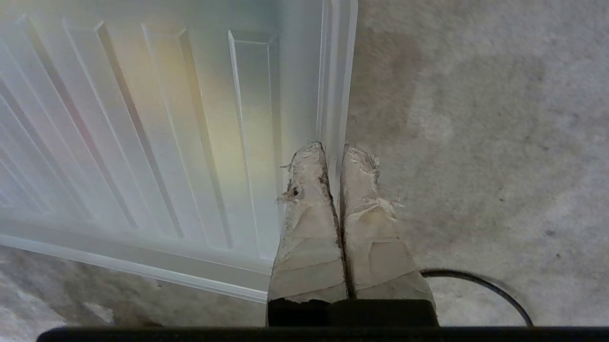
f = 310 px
Of the point at (504, 289) and the point at (539, 187), the one farther from the camera is the point at (504, 289).
Of the point at (136, 142) and the point at (29, 263), the one nearer the lens is the point at (136, 142).
The picture puts the point at (486, 21) at a depth of 17 cm.
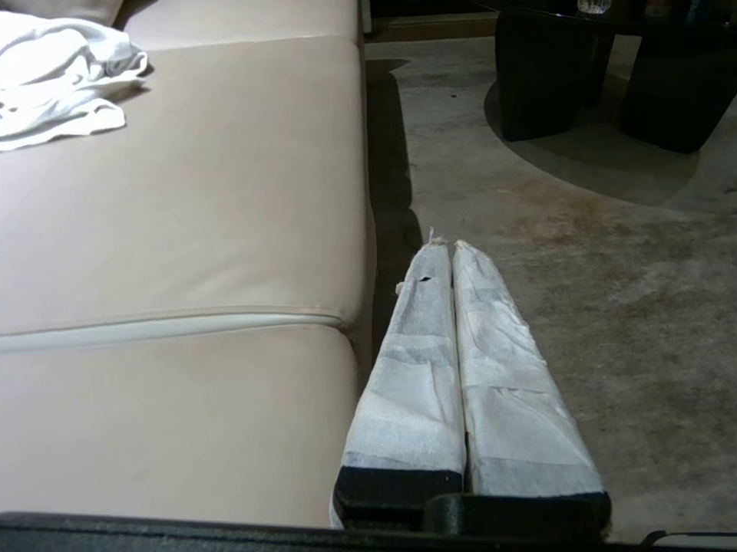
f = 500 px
Of the point at (128, 234) and the point at (177, 372), the one farther from the camera is the point at (128, 234).
Of the point at (4, 495) and the point at (283, 62), the one nearer the lens is the point at (4, 495).
The picture puts the point at (114, 244) at a depth of 51 cm.
